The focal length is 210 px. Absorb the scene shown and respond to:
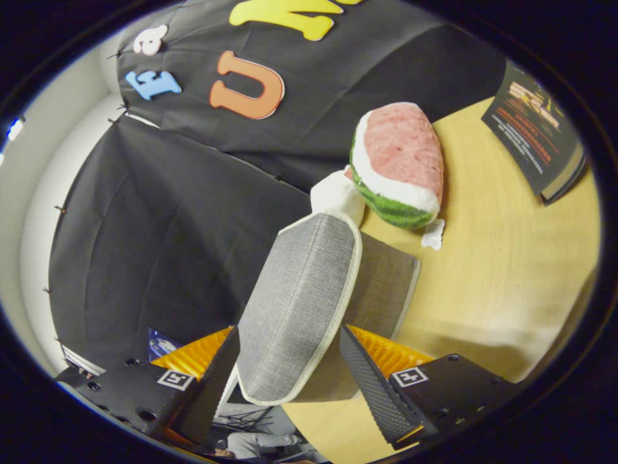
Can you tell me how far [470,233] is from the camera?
22.9 centimetres

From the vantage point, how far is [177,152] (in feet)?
2.912

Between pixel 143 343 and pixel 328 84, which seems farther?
pixel 143 343

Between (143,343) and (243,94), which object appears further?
(143,343)

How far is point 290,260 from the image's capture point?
0.230m

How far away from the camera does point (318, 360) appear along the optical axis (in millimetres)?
157

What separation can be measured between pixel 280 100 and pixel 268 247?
2.508ft

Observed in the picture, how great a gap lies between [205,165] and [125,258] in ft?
2.416

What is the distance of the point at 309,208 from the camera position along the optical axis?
1034 millimetres

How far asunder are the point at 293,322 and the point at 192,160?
108.9 cm

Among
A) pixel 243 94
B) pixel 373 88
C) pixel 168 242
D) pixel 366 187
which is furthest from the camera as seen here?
pixel 168 242

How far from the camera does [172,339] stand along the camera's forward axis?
2.573ft

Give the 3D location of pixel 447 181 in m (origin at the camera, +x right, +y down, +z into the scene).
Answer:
(0.249, -0.104, 0.300)

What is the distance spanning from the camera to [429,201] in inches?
9.36

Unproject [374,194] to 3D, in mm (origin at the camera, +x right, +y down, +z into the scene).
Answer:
(97, -63, 290)

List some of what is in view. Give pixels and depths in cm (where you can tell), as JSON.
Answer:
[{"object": "watermelon plush toy", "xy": [400, 164], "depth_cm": 26.1}, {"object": "dark booklet", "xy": [533, 135]}, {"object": "light wooden table", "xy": [508, 258]}, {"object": "storage box lid", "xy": [296, 303], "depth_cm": 17.3}]

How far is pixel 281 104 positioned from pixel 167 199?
78.7 centimetres

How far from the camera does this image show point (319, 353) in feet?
0.519
